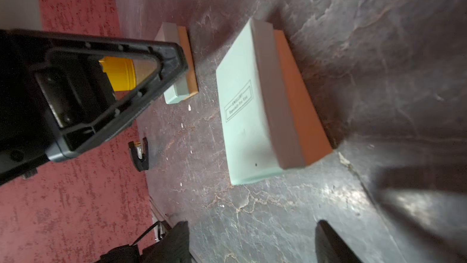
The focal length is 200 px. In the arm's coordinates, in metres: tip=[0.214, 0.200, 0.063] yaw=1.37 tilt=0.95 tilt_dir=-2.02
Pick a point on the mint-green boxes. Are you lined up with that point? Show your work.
Mint-green boxes: at (245, 100)
Going straight down, the gripper lands at: (319, 192)
Offset right in the picture ~ -0.028 m
Offset up in the picture ~ 0.054 m
Picture right, in the arm's axes = (cos(yaw), sin(yaw)) = (cos(1.37), sin(1.37)) = (0.199, 0.980)
Picture up, in the arm's axes = (-sin(yaw), cos(yaw)) = (-0.980, 0.199)
Move = offset right * picture right + offset up * picture up = -0.028 * (0.199, 0.980) + 0.054 * (-0.980, 0.199) = (-0.058, -0.017) m
Goal = tip + move = (0.214, 0.200) + (-0.058, -0.017) = (0.156, 0.183) m
Length of the move = sqrt((-0.058)**2 + (-0.017)**2) = 0.060 m
Lined up (within 0.02 m)? 0.060 >= 0.02, so no
